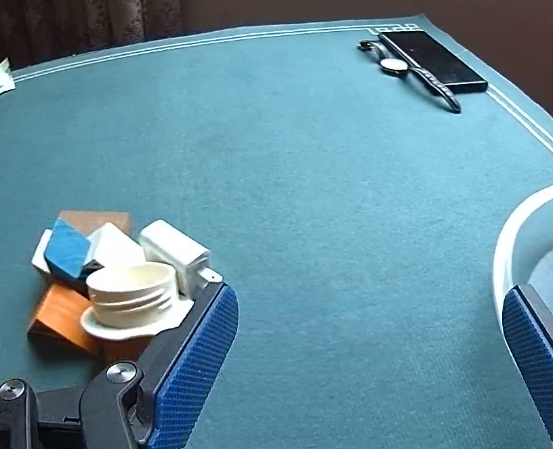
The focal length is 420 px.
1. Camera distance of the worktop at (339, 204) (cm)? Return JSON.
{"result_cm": 29.8}
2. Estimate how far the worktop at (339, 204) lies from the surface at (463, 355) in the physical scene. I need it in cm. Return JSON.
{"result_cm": 13.9}
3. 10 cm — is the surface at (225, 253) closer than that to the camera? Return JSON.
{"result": false}
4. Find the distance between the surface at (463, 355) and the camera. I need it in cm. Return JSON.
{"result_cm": 20.7}
